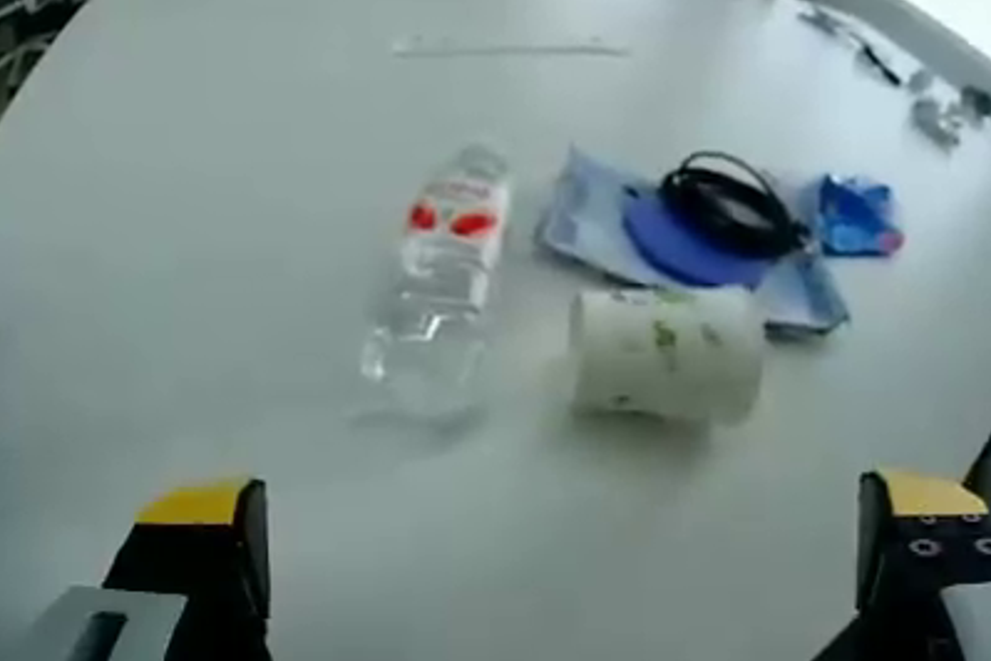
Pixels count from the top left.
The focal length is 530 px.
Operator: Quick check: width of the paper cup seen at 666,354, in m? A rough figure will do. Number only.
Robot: 0.06
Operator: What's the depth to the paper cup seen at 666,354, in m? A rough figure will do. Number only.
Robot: 0.22
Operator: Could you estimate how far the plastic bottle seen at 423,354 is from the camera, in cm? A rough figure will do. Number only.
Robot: 22
